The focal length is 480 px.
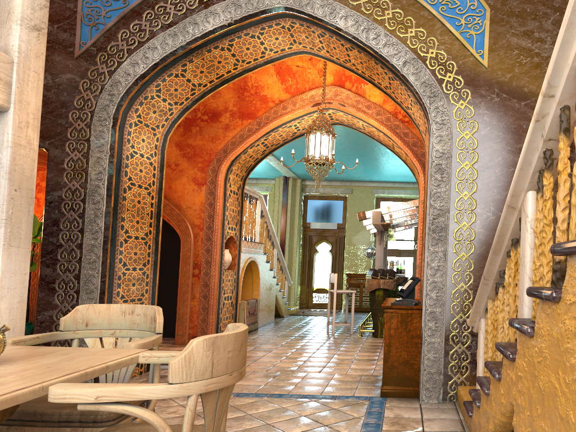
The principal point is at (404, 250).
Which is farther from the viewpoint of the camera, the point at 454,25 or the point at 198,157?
the point at 198,157

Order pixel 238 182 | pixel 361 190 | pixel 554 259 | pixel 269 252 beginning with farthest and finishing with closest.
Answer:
pixel 361 190 → pixel 269 252 → pixel 238 182 → pixel 554 259

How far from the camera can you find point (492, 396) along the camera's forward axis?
128 inches

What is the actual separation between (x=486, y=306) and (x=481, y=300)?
68mm

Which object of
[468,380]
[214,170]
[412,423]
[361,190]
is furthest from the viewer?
[361,190]

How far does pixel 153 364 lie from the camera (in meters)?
3.01

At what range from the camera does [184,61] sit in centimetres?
568

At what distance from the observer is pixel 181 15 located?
552 centimetres

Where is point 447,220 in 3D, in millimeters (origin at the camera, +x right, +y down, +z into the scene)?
(482, -334, 5312)

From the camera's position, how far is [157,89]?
19.0ft

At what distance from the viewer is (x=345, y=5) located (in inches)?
217

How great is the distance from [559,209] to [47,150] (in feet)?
19.3

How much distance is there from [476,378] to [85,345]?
4.32 m

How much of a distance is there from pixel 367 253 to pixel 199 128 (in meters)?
5.80

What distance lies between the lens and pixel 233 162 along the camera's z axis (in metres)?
8.83

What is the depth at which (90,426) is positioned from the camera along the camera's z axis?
249 cm

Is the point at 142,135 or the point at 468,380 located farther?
the point at 142,135

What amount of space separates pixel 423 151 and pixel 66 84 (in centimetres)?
527

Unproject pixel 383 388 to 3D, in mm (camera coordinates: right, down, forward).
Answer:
(-194, 1563, 5404)

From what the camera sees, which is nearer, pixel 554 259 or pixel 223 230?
pixel 554 259

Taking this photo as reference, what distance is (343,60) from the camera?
6322 mm

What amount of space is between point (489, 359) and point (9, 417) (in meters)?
3.00

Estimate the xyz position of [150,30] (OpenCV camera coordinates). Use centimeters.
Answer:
(-296, -253, 551)
